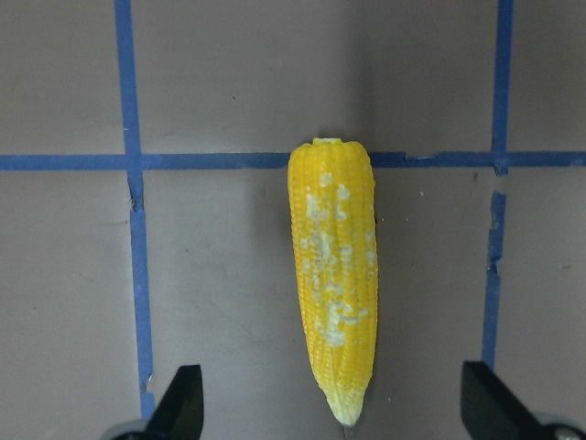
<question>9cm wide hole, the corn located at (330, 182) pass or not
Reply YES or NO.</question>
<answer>YES.</answer>
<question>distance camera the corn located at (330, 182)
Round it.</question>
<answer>About 23cm.</answer>
